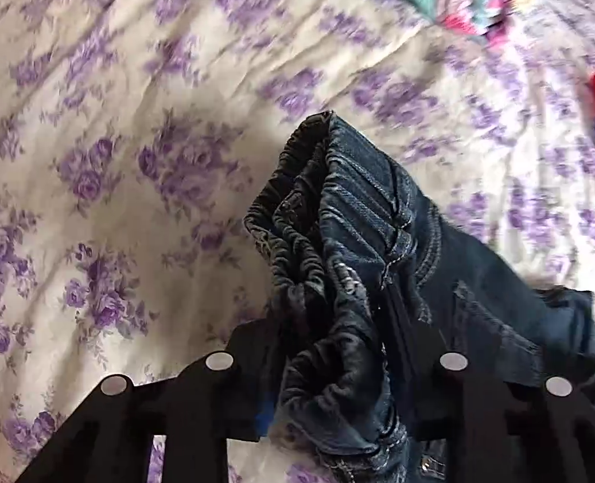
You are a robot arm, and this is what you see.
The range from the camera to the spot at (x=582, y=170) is 30.2 centimeters.
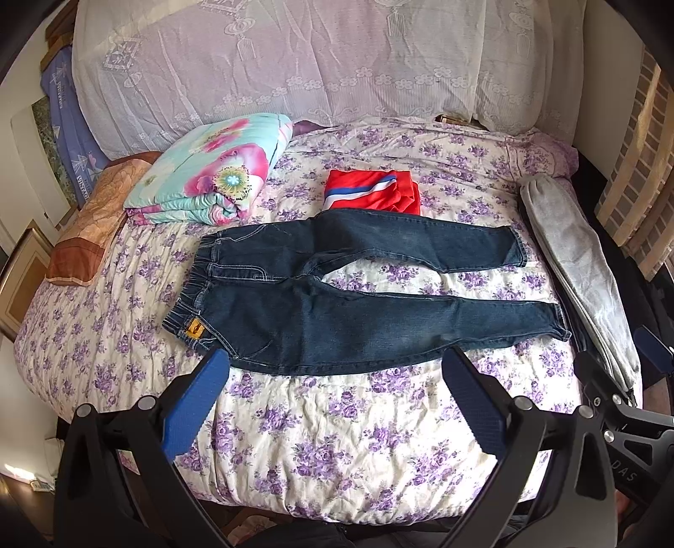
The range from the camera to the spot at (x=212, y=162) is 55.4 centimeters.
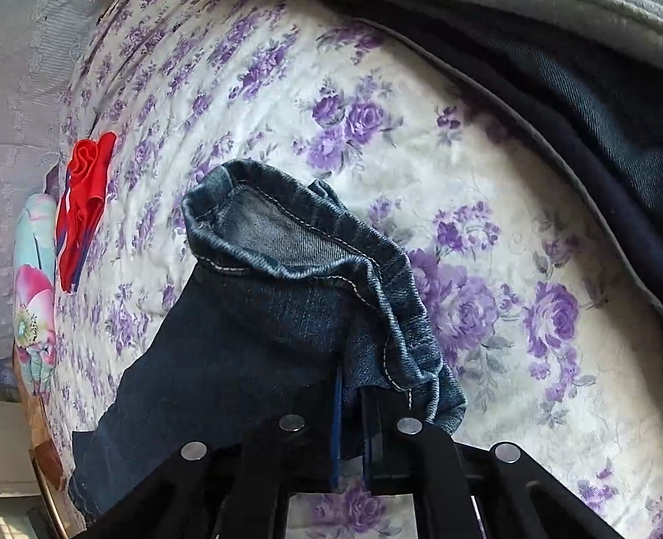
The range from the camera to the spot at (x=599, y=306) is 6.9 centimeters.
